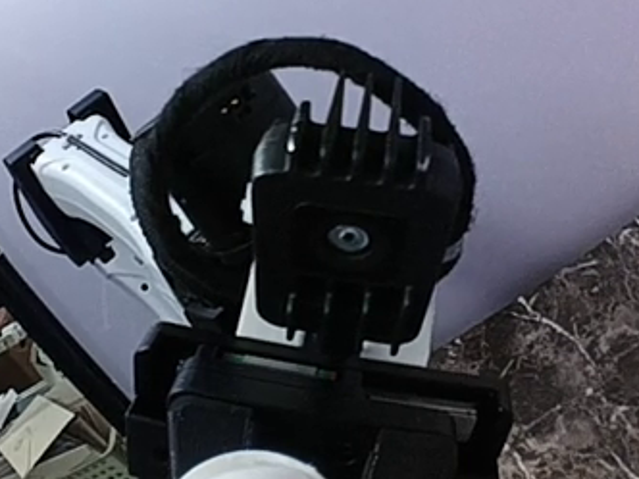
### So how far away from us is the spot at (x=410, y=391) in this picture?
17.3 cm, roughly.

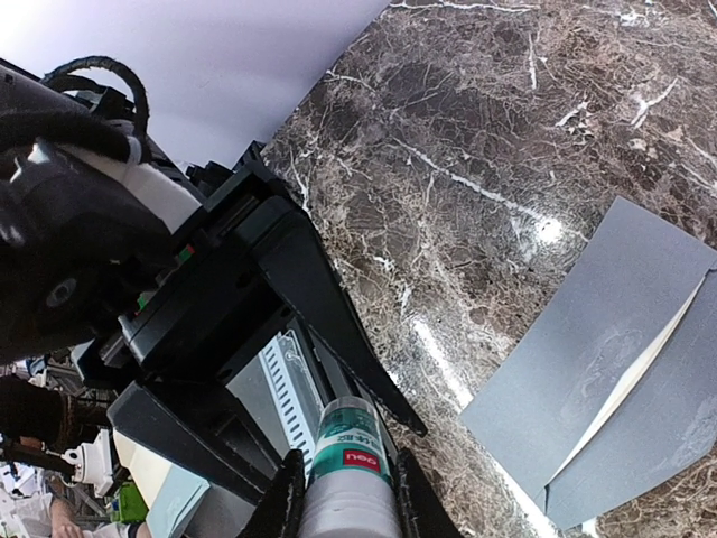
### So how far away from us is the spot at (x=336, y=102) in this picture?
54.4 cm, roughly.

